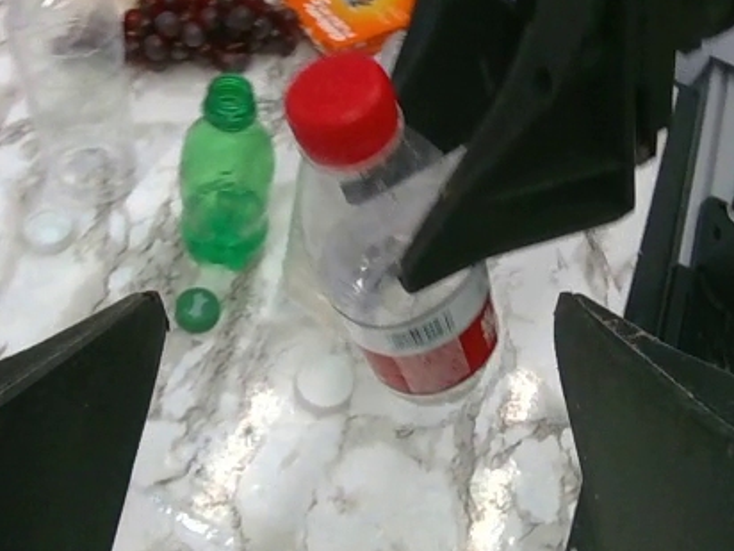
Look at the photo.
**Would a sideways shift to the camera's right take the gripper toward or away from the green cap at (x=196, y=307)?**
away from

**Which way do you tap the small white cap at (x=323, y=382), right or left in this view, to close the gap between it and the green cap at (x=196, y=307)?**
left

